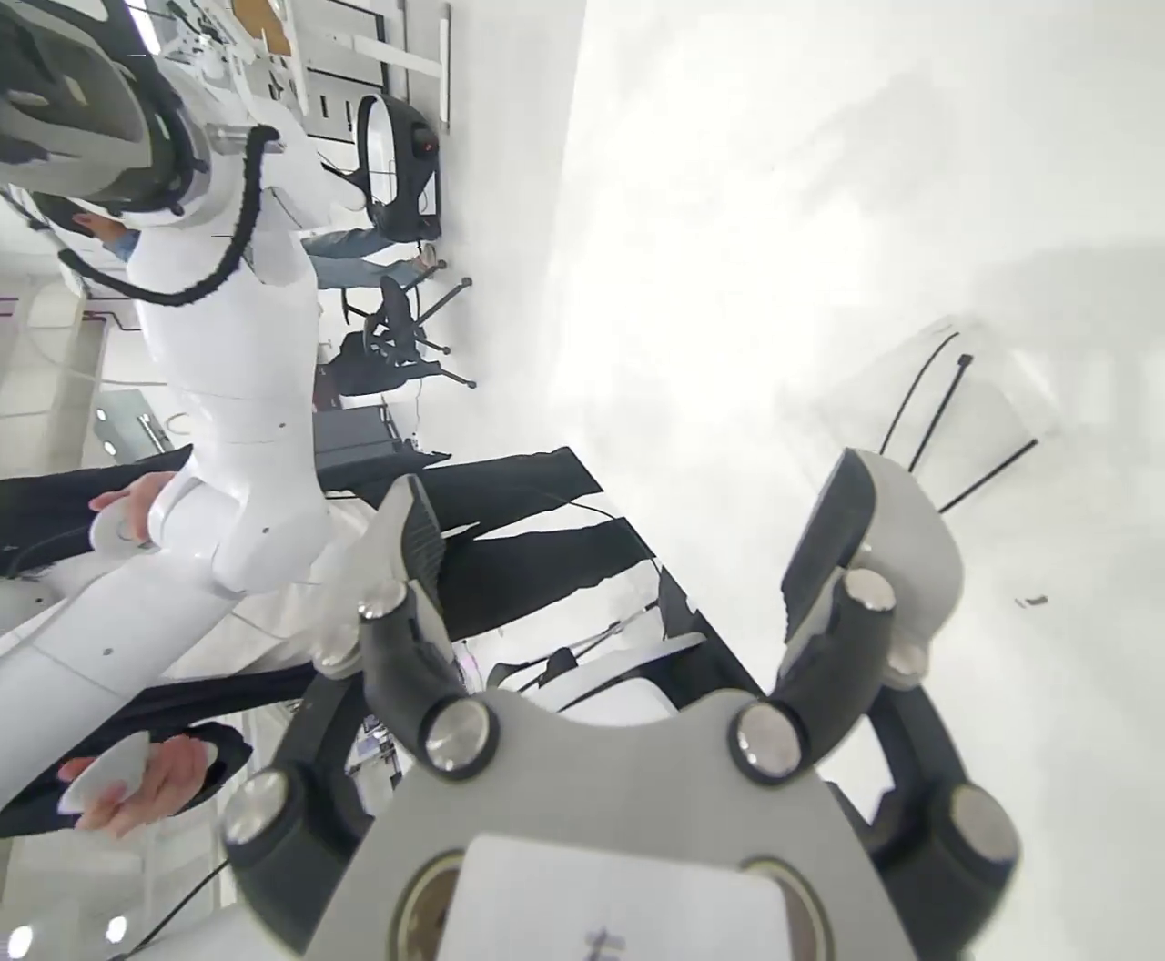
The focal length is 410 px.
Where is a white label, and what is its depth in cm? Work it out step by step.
Location: (528, 899)
Endpoints: (454, 898), (783, 898)
Size in the image = 783 - 454 = 329 px
True size ~ 3.7 cm
Depth = focal length * true size / size in the image = 410 * 3.7 / 329 = 4.6 cm
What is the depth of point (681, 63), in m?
0.273
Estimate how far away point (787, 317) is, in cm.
24.9
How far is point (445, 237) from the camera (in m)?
2.553
